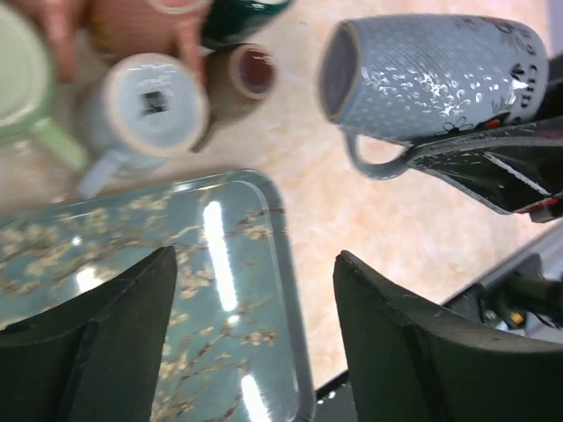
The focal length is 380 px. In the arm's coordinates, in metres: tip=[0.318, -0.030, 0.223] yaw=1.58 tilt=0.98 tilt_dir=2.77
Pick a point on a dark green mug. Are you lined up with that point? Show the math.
Dark green mug: pixel (238, 18)
Going straight down, the gripper lands at: (138, 234)
Offset right in the image ≈ 0.064 m
Offset up in the image ≈ 0.174 m
Image right, in the arm's axes = (cos(yaw), sin(yaw)) = (cos(1.58), sin(1.58)) = (-0.009, 1.000)
Image up, in the arm's axes = (-sin(yaw), cos(yaw)) = (-1.000, -0.009)
Move = offset right × image right + offset up × image up = 0.064 × (-0.009, 1.000) + 0.174 × (-1.000, -0.009) = (-0.175, 0.062) m
Goal = tip + move = (0.318, -0.030) + (-0.175, 0.062) = (0.143, 0.032) m
Distance to move = √((-0.175)² + 0.062²) = 0.186 m
Lined up (within 0.02 m)? 0.186 ≥ 0.02, so no
